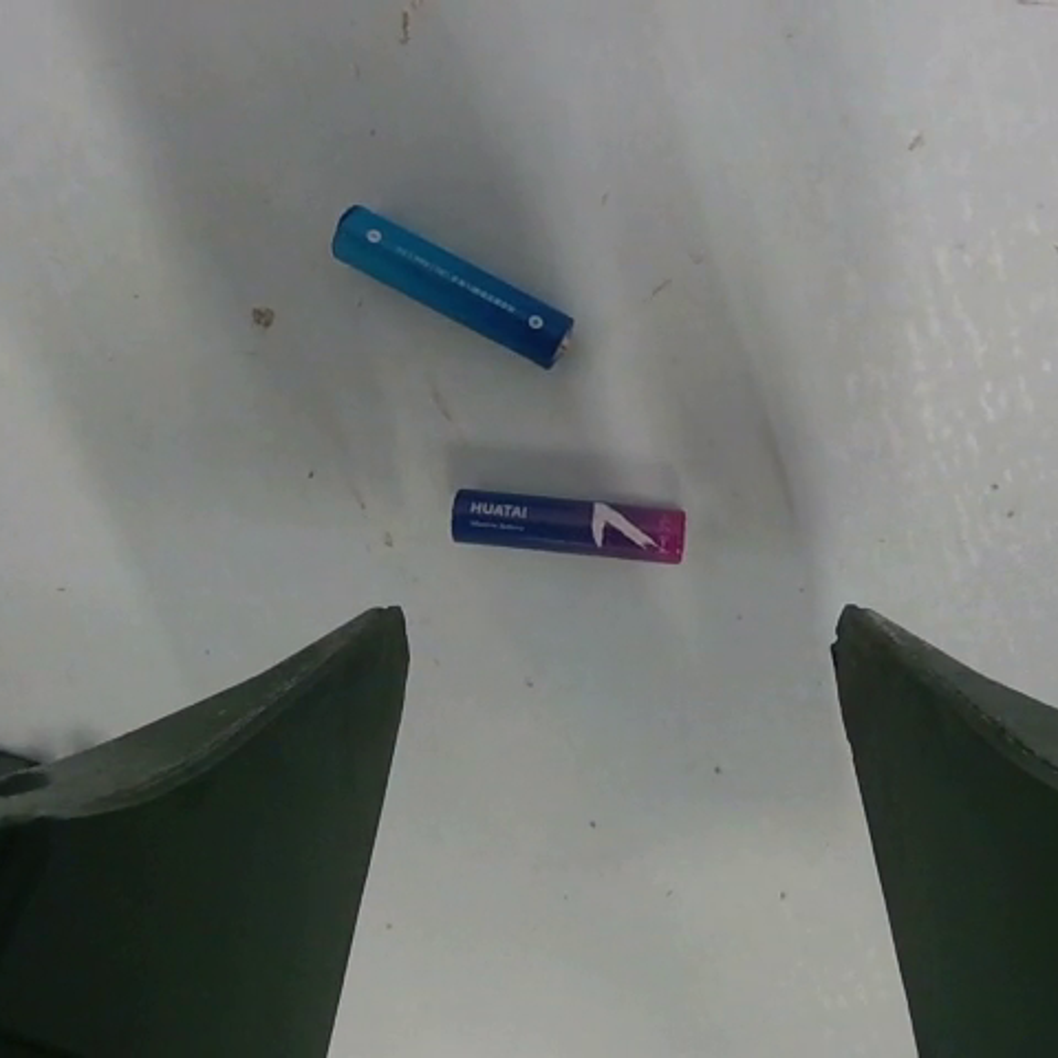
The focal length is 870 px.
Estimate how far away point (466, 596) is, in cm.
17.3
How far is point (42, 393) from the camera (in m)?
0.168
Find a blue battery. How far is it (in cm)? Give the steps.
Pixel: (380, 247)
Endpoints: (338, 227), (565, 345)
Size in the image = sqrt((565 - 338)^2 + (345 - 227)^2) = 256 px
Physical size: about 4.3 cm
Depth = focal length * physical size / size in the image = 870 * 4.3 / 256 = 14.6 cm
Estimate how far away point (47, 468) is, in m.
0.172
